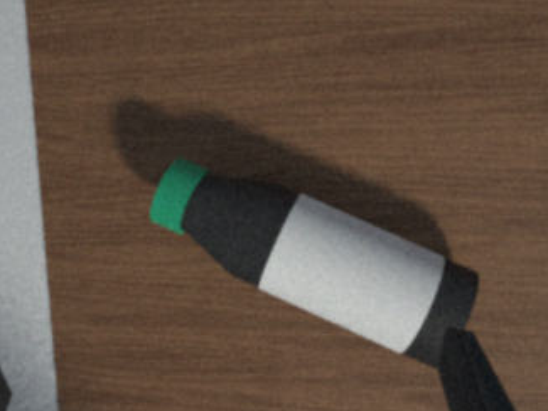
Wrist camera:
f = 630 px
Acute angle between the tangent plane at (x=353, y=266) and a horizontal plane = 20°
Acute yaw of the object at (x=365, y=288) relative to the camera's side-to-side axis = 23°
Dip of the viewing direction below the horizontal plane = 78°
